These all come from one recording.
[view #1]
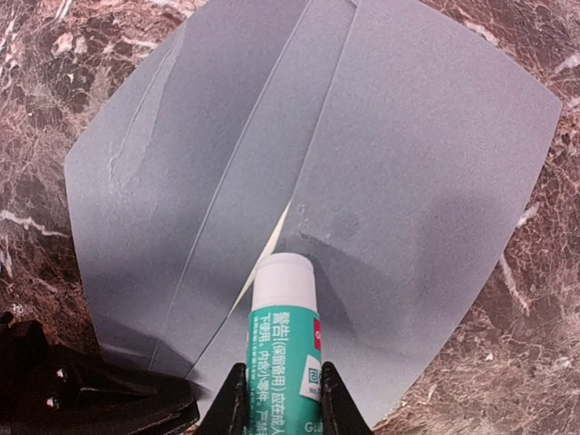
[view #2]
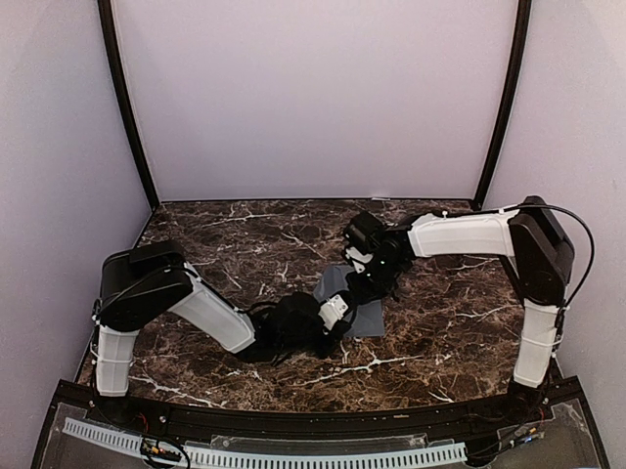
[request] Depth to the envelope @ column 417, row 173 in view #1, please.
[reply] The z-distance from the camera to the envelope @ column 417, row 173 in view #1 is 10 centimetres.
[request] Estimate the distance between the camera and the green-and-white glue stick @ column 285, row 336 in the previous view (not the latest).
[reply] Relative to the camera, the green-and-white glue stick @ column 285, row 336 in the previous view (not the latest) sits at a depth of 8 centimetres.
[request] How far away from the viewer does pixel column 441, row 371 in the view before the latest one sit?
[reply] From the lens, pixel column 441, row 371 in the view before the latest one is about 11 centimetres away.
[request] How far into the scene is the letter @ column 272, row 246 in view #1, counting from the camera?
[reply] The image puts the letter @ column 272, row 246 in view #1 at a depth of 11 centimetres.
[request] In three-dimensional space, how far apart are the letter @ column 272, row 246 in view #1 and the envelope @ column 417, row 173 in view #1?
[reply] The distance from the letter @ column 272, row 246 in view #1 to the envelope @ column 417, row 173 in view #1 is 6 centimetres.
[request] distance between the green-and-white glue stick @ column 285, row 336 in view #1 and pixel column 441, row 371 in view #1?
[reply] Measured in 3D, the distance from the green-and-white glue stick @ column 285, row 336 in view #1 to pixel column 441, row 371 in view #1 is 8 centimetres.
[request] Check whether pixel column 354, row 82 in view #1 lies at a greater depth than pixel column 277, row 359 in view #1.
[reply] Yes.
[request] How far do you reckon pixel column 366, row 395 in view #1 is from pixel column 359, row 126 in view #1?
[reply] distance from pixel column 366, row 395 in view #1 to pixel column 359, row 126 in view #1 is roughly 11 centimetres
